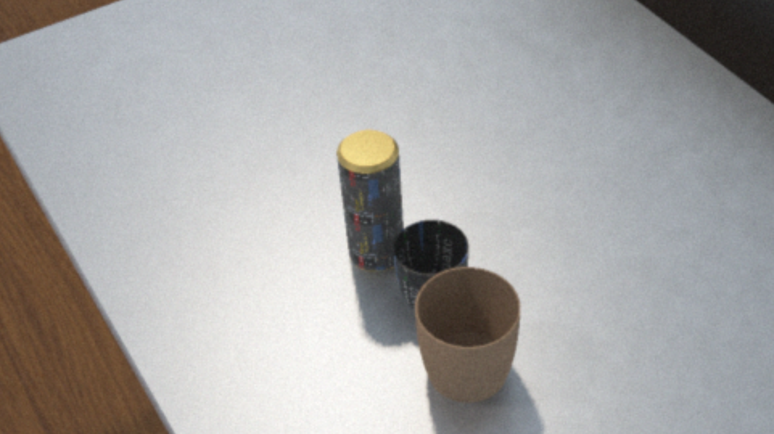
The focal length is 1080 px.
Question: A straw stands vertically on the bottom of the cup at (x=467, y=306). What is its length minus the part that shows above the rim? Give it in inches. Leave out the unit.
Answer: 3.1

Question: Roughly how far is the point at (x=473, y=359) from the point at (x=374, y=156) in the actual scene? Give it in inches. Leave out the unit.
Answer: 7.6

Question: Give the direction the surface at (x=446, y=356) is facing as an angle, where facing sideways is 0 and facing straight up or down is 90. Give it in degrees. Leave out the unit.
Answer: 1

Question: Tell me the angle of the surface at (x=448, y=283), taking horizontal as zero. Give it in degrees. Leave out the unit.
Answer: 89

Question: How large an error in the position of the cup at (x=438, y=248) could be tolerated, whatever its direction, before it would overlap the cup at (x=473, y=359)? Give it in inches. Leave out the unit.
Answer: 0.7

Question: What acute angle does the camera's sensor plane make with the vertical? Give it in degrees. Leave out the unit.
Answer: 46

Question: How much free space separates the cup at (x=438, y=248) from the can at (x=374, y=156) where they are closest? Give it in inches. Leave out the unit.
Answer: 0.4

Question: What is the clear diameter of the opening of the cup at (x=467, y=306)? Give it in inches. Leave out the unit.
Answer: 3.2

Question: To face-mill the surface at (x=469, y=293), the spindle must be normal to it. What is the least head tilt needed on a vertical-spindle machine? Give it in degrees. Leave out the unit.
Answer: 88

